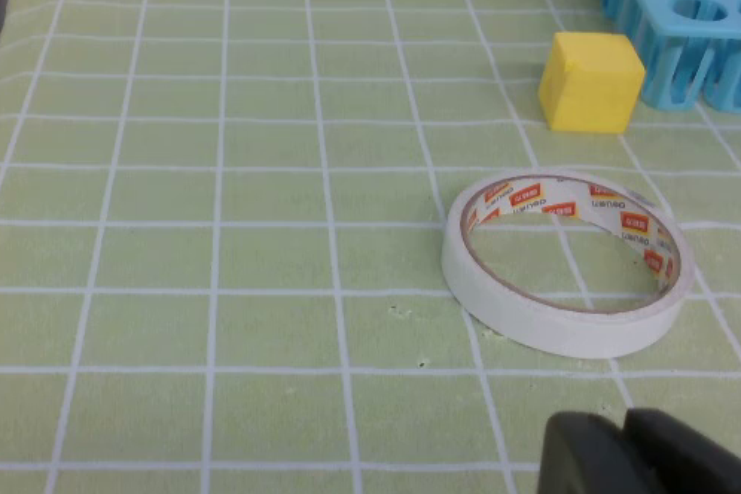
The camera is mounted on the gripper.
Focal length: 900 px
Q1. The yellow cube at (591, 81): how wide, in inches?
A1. Roughly 1.9 in

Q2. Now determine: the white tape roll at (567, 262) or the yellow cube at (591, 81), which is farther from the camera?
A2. The yellow cube

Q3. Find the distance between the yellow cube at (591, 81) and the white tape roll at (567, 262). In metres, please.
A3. Roughly 0.109 m

